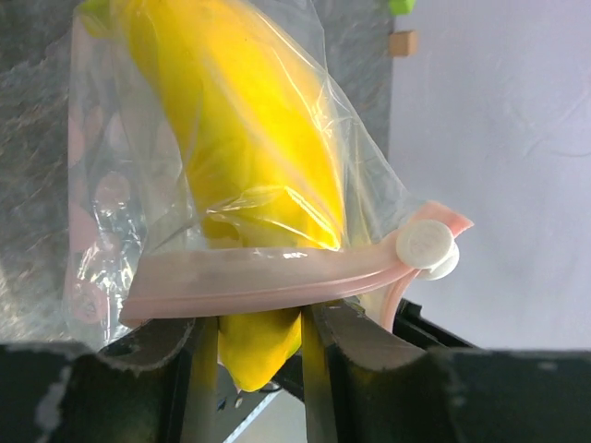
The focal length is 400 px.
quick q: the spot at 337,360 farther from cam than the spot at 394,127? Write 1 for yes and 0 for no.
0
At what distance from the camera does the spot at 569,274 appear in centimeters? Reply in plain English.
It's 59.5 centimetres away.
Depth-wise, the spot at 552,202 or the spot at 455,399: which comes first? Reply in plain English.
The spot at 455,399 is nearer.
how far away is the spot at 444,396 from the camera in this shot
Measure in centimeters. Reply in plain English.
The spot at 444,396 sits about 3.3 centimetres away.
Would you say the spot at 47,320 sits under 50 centimetres away from the camera? Write 1 for yes and 0 for no.
1
The spot at 455,399 is how far from the spot at 47,320 in centimeters? Reply in plain English.
The distance is about 26.3 centimetres.
how far the spot at 552,202 from the spot at 444,396
Measure in centimeters. Reply in plain English.
64.5 centimetres or so.
